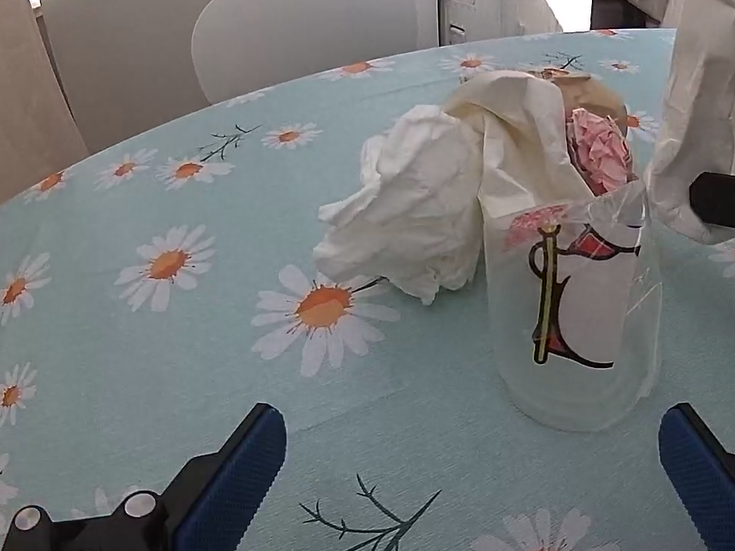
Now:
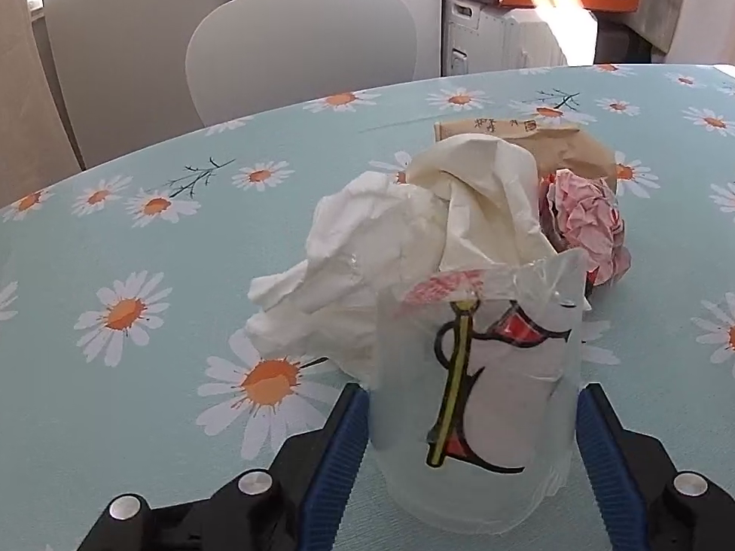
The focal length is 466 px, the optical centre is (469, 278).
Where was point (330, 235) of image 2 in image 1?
[398, 154]
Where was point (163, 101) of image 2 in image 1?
[166, 91]
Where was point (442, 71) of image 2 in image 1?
[443, 45]
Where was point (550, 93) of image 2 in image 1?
[555, 56]
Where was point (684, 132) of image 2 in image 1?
hidden
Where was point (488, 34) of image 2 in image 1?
[485, 8]
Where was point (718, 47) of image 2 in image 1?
hidden
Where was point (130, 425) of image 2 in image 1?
[184, 361]
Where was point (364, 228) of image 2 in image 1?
[420, 147]
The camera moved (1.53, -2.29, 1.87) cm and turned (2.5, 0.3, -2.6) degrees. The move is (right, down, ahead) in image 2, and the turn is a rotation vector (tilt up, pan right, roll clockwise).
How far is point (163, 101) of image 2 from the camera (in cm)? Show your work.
In image 1: (166, 91)
Lens distortion: too large to triangulate
Depth by eye ~ 86.4 cm
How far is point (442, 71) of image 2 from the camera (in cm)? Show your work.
In image 1: (443, 45)
Lens distortion: too large to triangulate
Depth by eye ~ 121.2 cm
